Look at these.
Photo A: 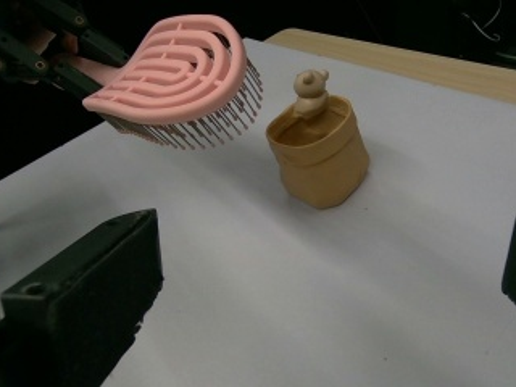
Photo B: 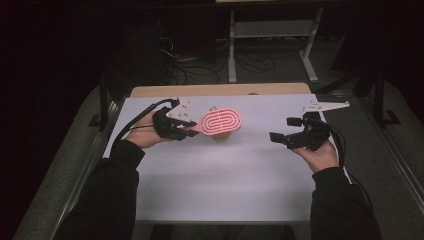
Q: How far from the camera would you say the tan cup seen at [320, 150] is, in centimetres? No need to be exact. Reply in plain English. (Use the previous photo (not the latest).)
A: Maybe 27 cm.
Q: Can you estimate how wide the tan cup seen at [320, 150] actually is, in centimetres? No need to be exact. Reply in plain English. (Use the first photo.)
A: 7 cm or so.
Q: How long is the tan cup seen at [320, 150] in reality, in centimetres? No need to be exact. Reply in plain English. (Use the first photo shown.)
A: I'd say 12 cm.
